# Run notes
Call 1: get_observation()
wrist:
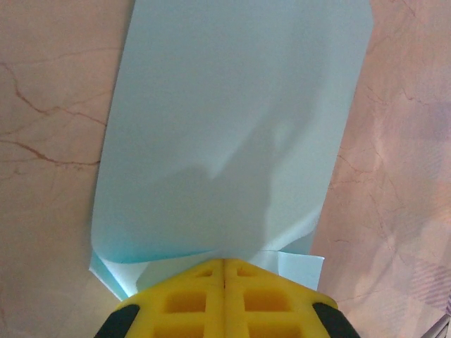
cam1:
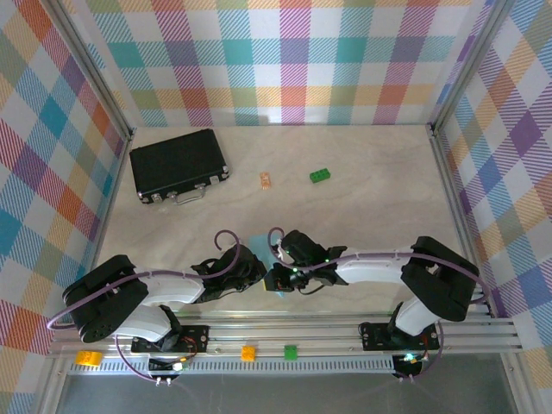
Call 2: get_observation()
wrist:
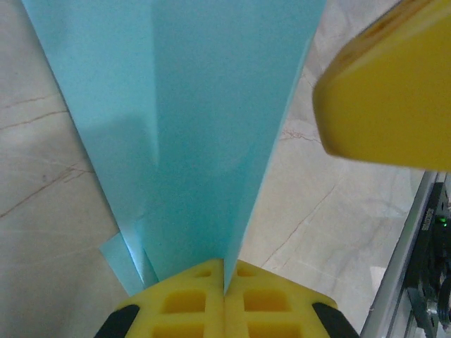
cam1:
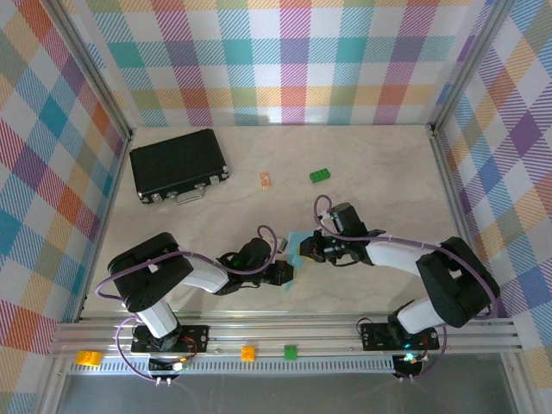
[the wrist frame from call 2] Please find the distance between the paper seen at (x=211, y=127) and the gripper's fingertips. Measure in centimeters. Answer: 5.1 centimeters
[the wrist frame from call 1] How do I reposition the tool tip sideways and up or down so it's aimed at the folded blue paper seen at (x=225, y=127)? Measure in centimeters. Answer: 0.1 centimeters to the right, 4.7 centimeters up
